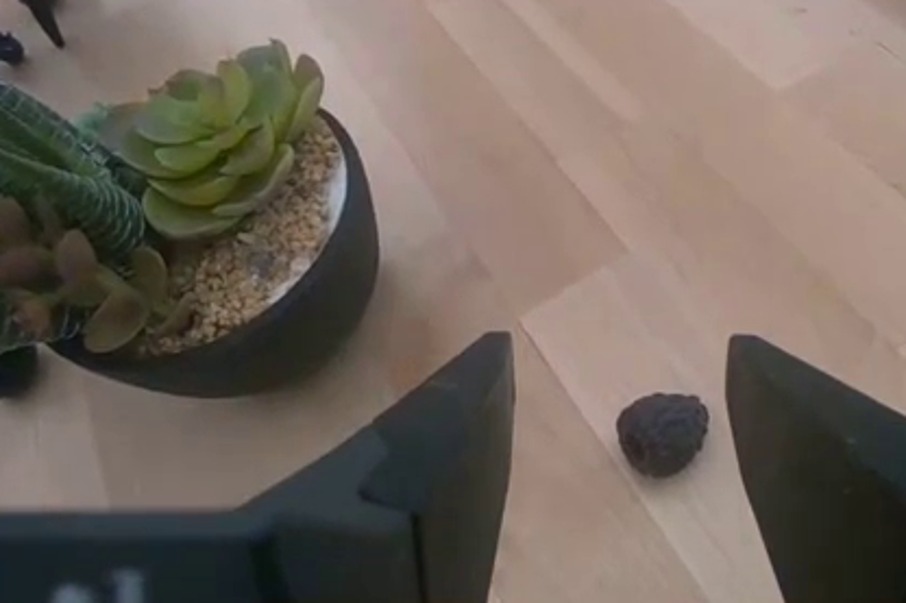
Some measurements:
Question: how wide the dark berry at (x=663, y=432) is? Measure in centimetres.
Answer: The breadth of the dark berry at (x=663, y=432) is about 2.6 cm.

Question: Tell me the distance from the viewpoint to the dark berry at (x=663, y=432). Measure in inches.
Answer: The depth of the dark berry at (x=663, y=432) is 7.9 in.

